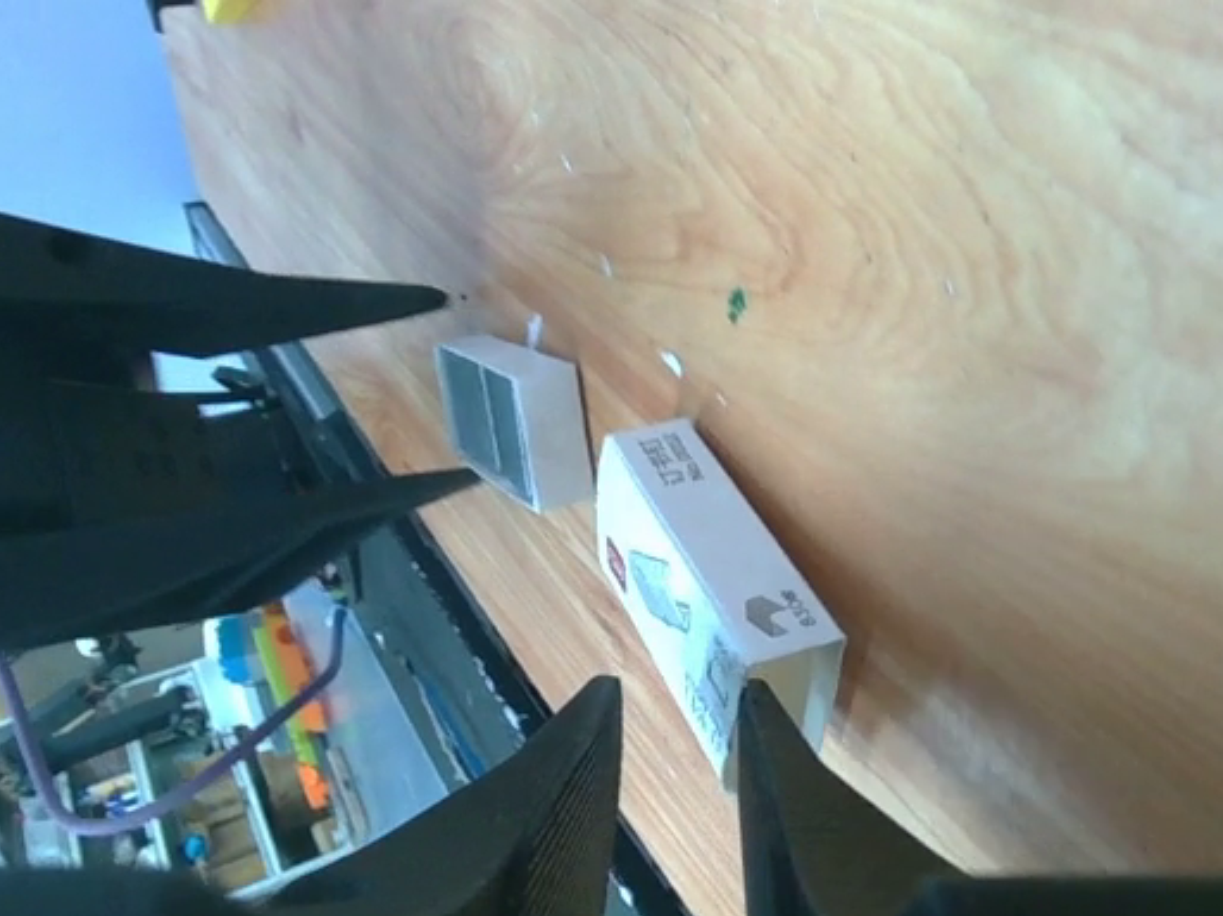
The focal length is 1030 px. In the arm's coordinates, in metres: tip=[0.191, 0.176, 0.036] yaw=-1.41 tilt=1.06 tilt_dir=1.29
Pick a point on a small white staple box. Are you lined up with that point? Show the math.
Small white staple box: at (724, 607)
Spot straight below the gripper: (715, 686)
Error right in the picture ~ 0.000 m
Error up in the picture ~ 0.013 m
Picture right, in the arm's axes = (cos(yaw), sin(yaw)) = (cos(-1.41), sin(-1.41)) = (0.160, -0.987)
Picture up, in the arm's axes = (-sin(yaw), cos(yaw)) = (0.987, 0.160)
Move = error right * picture right + error up * picture up = 0.000 * (0.160, -0.987) + 0.013 * (0.987, 0.160) = (0.013, 0.002) m
Target = tip + move = (0.191, 0.176) + (0.013, 0.002) = (0.204, 0.178) m
Length of the move = sqrt(0.013**2 + 0.002**2) = 0.013 m
Lined up (within 0.02 m)? 0.013 < 0.02, so yes
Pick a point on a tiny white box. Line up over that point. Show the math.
Tiny white box: at (507, 386)
Spot straight below the gripper: (715, 686)
Error right in the picture ~ -0.088 m
Error up in the picture ~ 0.021 m
Picture right, in the arm's axes = (cos(yaw), sin(yaw)) = (cos(-1.41), sin(-1.41)) = (0.160, -0.987)
Picture up, in the arm's axes = (-sin(yaw), cos(yaw)) = (0.987, 0.160)
Move = error right * picture right + error up * picture up = -0.088 * (0.160, -0.987) + 0.021 * (0.987, 0.160) = (0.007, 0.090) m
Target = tip + move = (0.191, 0.176) + (0.007, 0.090) = (0.198, 0.266) m
Length of the move = sqrt(0.007**2 + 0.090**2) = 0.090 m
Already lined up (within 0.02 m)? 0.090 >= 0.02, so no
